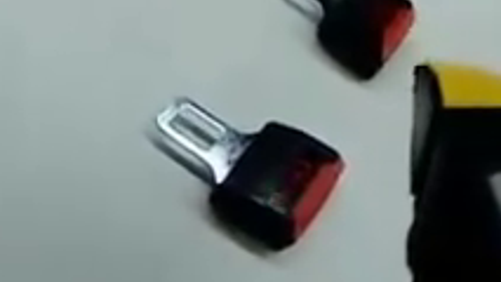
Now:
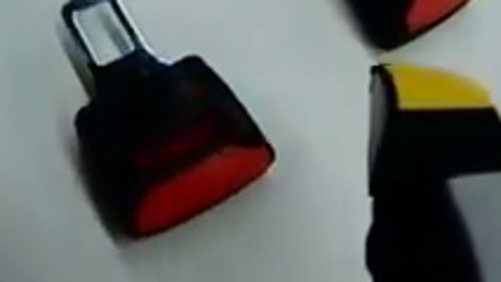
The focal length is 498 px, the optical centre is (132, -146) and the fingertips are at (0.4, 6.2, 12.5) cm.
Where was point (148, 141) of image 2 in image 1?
[272, 184]
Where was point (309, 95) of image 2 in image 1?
[333, 124]
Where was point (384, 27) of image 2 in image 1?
[364, 65]
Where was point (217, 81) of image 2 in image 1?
[294, 131]
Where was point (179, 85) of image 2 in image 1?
[273, 142]
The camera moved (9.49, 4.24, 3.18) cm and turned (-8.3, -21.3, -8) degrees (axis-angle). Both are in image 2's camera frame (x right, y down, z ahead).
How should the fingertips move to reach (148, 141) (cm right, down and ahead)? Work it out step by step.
Match in image 1: (272, 184)
Lens distortion: too large to triangulate
Depth ≈ 11.9 cm
Right of the camera ≈ 0.4 cm
Down from the camera ≈ 7.8 cm
Offset = (right, down, depth) − fingertips = (0.4, 7.8, 11.9) − (0.4, 6.2, 12.5) = (0.0, 1.6, -0.6) cm
Between the fingers? maybe
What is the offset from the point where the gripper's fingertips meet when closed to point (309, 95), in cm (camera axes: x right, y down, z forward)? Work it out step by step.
Match in image 1: (333, 124)
Lens distortion: too large to triangulate
Depth ≈ 15.1 cm
Right of the camera ≈ 6.2 cm
Down from the camera ≈ 8.4 cm
Offset = (right, down, depth) − fingertips = (6.2, 8.4, 15.1) − (0.4, 6.2, 12.5) = (5.8, 2.2, 2.6) cm
Between the fingers? no
